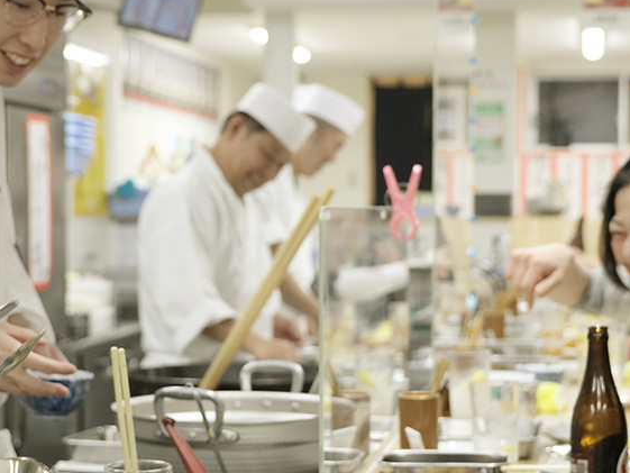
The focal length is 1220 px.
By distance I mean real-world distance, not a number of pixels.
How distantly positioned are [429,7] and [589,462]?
7.15 metres

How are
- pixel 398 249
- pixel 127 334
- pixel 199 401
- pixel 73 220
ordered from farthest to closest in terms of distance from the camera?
pixel 73 220, pixel 127 334, pixel 398 249, pixel 199 401

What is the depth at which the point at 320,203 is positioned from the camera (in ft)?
7.86

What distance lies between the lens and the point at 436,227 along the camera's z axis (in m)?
3.84

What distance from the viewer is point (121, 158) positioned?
29.7 feet

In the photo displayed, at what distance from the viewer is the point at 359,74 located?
45.0 feet

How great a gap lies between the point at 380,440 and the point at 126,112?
6.94 m

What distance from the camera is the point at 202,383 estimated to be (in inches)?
85.9

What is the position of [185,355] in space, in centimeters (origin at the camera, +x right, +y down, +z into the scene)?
(-47, 44, 443)

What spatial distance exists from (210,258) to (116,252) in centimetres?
443

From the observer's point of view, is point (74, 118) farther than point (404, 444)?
Yes

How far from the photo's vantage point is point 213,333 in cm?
443

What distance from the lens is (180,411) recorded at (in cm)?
206

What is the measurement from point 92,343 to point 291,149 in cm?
196

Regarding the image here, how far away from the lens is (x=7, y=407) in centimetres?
503

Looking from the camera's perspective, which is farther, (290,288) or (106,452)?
(290,288)

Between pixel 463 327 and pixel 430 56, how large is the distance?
699 centimetres

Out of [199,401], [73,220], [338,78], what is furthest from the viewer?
[338,78]

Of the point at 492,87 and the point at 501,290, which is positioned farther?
the point at 492,87

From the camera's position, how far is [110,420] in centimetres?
576

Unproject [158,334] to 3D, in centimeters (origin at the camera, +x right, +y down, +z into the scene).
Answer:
(-59, 37, 459)

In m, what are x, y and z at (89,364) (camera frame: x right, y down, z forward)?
(-1.13, 0.64, 6.04)

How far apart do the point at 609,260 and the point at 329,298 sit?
1543 millimetres
